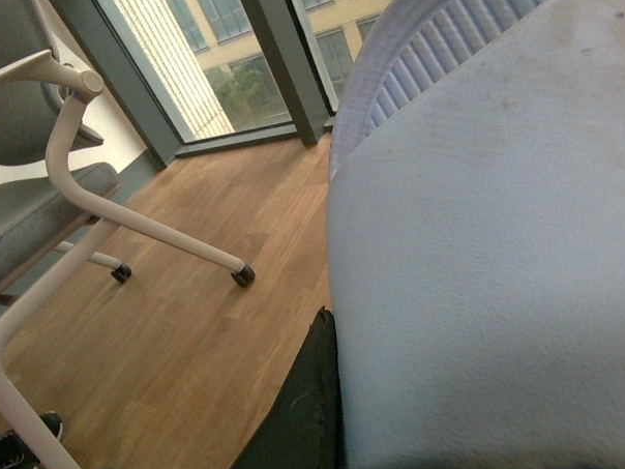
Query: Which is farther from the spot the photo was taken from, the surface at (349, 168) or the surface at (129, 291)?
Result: In this photo, of the surface at (349, 168) and the surface at (129, 291), the more distant one is the surface at (129, 291).
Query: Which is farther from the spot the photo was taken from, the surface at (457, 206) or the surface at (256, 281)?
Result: In this photo, of the surface at (457, 206) and the surface at (256, 281), the more distant one is the surface at (256, 281).
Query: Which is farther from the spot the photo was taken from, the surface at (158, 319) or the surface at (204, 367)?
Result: In this photo, of the surface at (158, 319) and the surface at (204, 367), the more distant one is the surface at (158, 319).
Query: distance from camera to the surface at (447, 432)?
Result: From the viewpoint of this photo, the surface at (447, 432) is 6.1 cm away.
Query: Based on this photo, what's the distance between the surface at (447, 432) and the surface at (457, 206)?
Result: The distance of the surface at (447, 432) from the surface at (457, 206) is about 3.5 cm.
